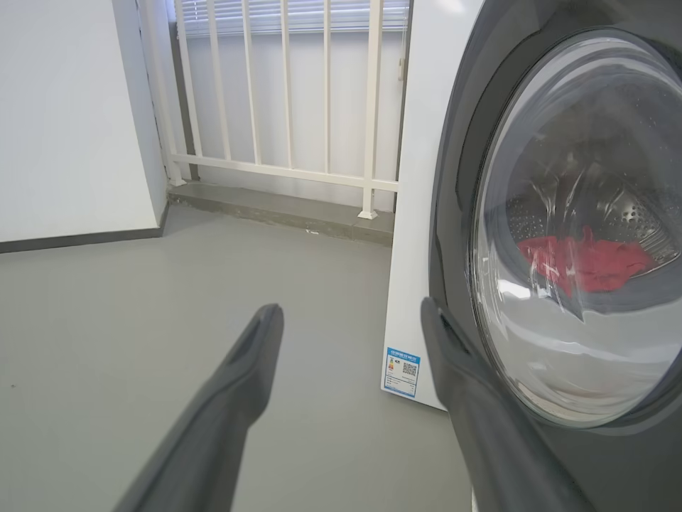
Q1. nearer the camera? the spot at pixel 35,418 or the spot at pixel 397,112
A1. the spot at pixel 35,418

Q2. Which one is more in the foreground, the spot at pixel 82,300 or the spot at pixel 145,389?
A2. the spot at pixel 145,389

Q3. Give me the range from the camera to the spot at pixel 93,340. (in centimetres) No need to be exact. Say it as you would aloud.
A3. eighty centimetres

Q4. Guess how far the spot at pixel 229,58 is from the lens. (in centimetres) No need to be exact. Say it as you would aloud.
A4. one hundred twenty centimetres

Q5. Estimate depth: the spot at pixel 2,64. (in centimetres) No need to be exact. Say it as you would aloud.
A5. one hundred one centimetres

